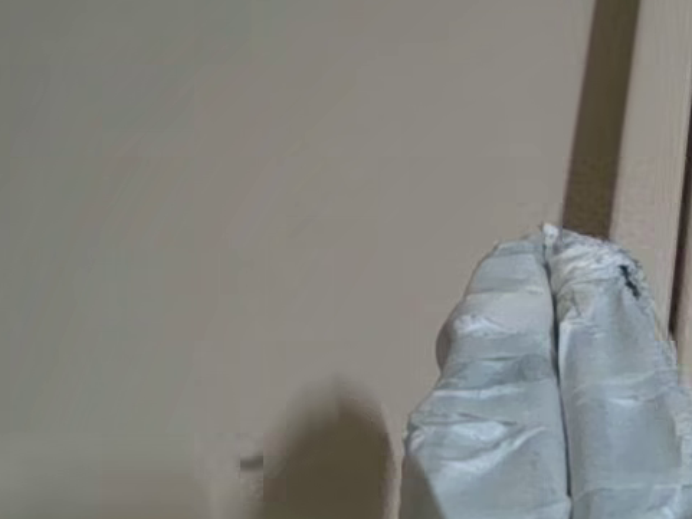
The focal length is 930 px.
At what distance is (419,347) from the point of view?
233 mm

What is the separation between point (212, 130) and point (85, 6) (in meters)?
0.061

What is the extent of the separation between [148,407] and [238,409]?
0.073 ft

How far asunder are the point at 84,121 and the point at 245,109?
4.5 centimetres

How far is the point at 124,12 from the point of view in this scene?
0.290 meters

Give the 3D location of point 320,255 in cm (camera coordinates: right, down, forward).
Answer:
(-0.6, -0.1, 24.8)

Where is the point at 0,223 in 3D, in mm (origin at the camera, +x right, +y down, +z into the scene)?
(-91, -9, 264)

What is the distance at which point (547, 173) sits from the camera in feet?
0.818

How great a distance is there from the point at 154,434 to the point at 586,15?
0.546 feet

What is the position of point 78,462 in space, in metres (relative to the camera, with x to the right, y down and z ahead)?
(-0.063, 0.049, 0.233)

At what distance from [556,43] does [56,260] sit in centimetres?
14.9

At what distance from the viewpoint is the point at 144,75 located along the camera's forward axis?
0.917 feet

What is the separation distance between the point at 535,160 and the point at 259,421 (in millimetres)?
100

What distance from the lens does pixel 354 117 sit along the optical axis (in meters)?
0.264

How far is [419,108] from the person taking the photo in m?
0.263

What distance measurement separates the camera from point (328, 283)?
0.244m

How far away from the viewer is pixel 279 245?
251 millimetres

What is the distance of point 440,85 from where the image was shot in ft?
0.870
